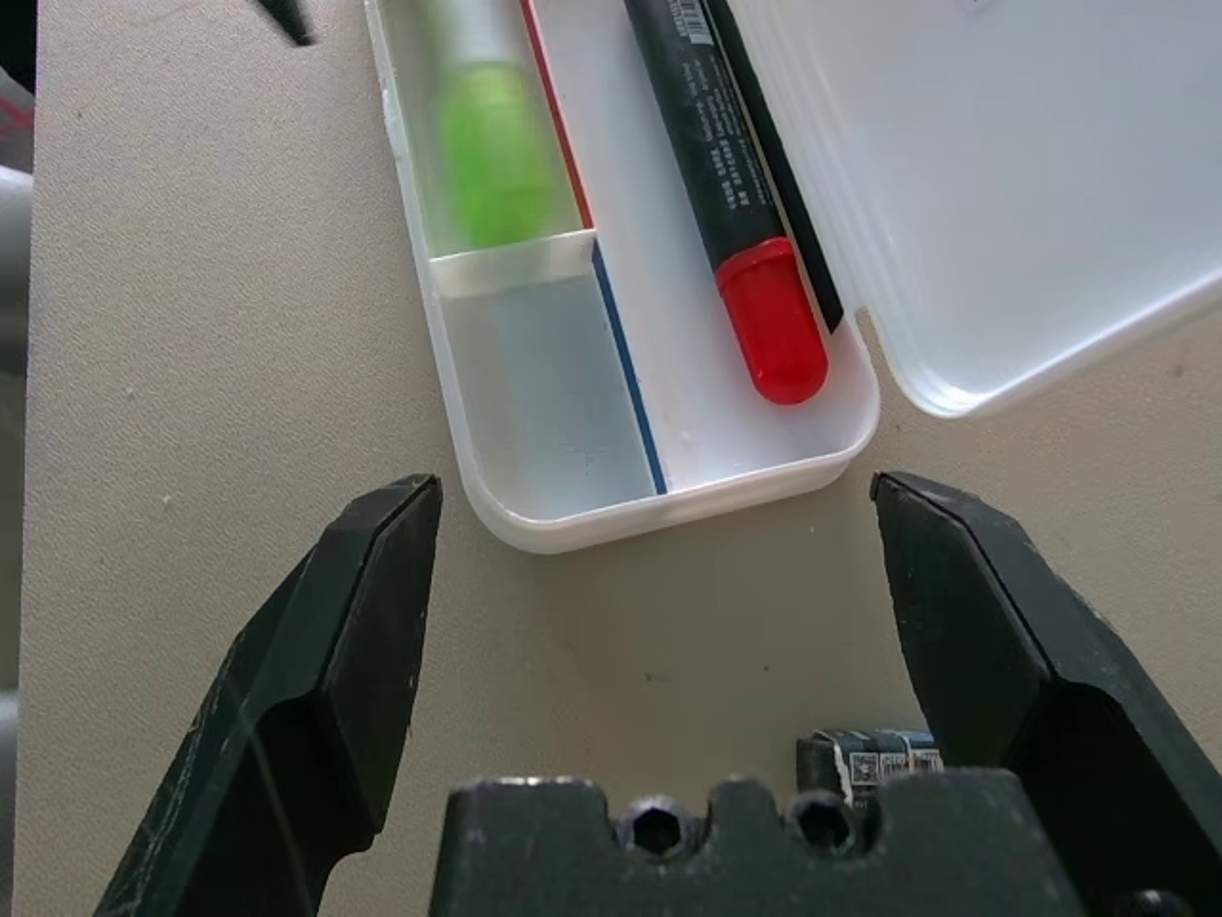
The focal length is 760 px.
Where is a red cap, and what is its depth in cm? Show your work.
Pixel: (760, 287)
Opposite edges: (749, 248), (801, 402)
Apparent span = sqrt((801 - 749)^2 + (402 - 248)^2) = 163 px
Real span ≈ 3.5 cm
Distance from the camera = focal length * real span / apparent span = 760 * 3.5 / 163 = 16.3 cm
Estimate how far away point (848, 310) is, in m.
0.160
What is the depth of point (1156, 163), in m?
0.108
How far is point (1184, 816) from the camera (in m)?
0.065
